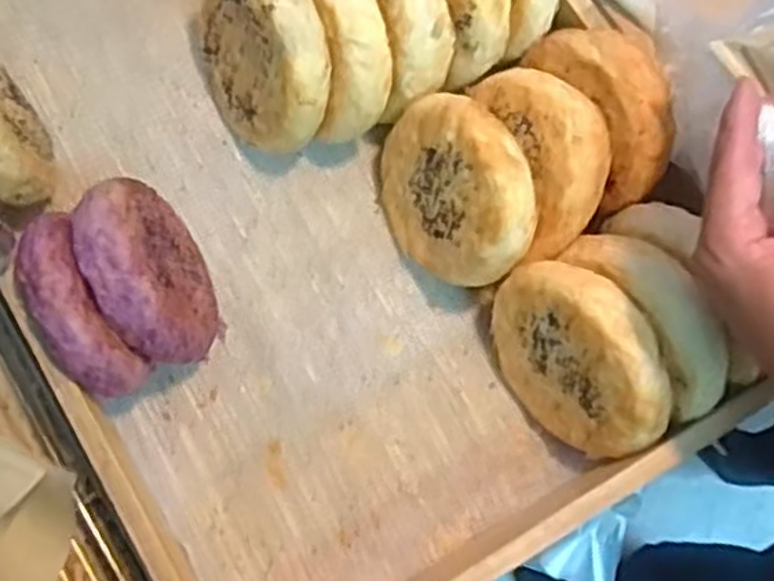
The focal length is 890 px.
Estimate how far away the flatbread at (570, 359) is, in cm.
52.1
